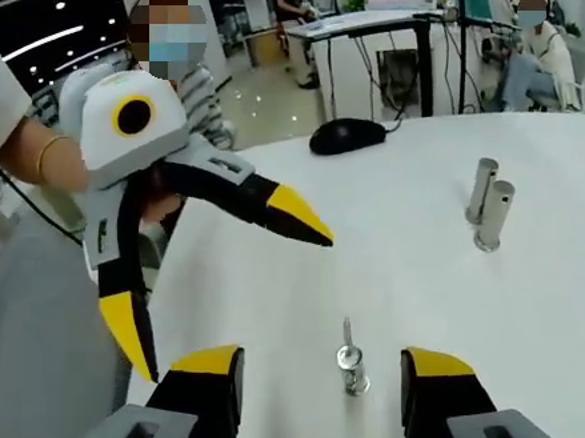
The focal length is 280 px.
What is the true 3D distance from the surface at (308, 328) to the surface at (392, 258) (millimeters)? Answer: They're about 94 mm apart.
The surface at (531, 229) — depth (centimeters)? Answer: Roughly 20.6 cm from the viewpoint.
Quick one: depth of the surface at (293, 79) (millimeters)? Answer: The depth is 3638 mm.
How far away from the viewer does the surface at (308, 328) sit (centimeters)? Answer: I'd estimate 20.5 cm.
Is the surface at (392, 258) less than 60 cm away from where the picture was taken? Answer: Yes.
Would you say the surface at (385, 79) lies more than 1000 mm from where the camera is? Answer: Yes.
